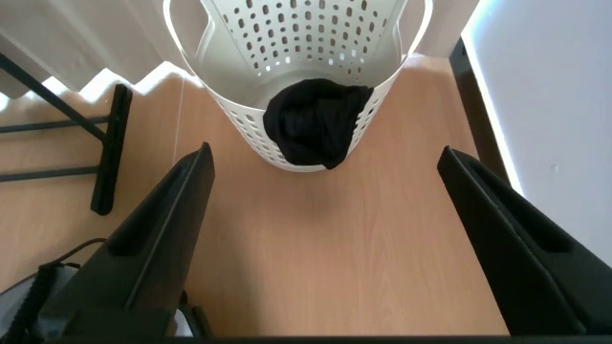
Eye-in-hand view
Operator: Pixel (570,112) — depth?
[A] 247 mm
[B] 526 mm
[C] 1119 mm
Robot: B
Operator: pixel (172,150) or pixel (331,307) nearer to camera
[A] pixel (331,307)
[B] pixel (172,150)
Robot: A
Operator: Compute the depth of pixel (32,130) in camera coordinates.
[A] 1538 mm
[B] 2552 mm
[C] 926 mm
[D] 558 mm
Robot: C
Operator: Tell me the distance from the viewpoint to pixel (211,71).
[A] 305 mm
[B] 649 mm
Robot: B
Operator: Where along the depth axis is pixel (461,308), counting from the camera?
[A] 666 mm
[B] 140 mm
[C] 1455 mm
[D] 305 mm
Robot: A
Operator: Give me the depth of pixel (552,121).
[A] 2024 mm
[B] 567 mm
[C] 1071 mm
Robot: B
